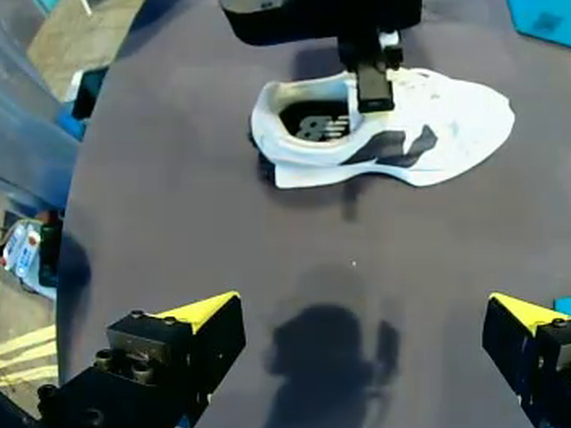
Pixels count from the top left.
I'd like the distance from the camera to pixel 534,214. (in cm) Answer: I'd estimate 32.9 cm.
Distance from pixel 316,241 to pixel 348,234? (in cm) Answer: Somewhere around 3.5 cm.
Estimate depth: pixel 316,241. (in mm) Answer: Close to 363 mm.
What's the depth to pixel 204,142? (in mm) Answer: 407 mm or so.
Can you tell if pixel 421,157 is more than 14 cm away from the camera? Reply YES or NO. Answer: YES
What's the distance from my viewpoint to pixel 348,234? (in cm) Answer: Roughly 35.9 cm.
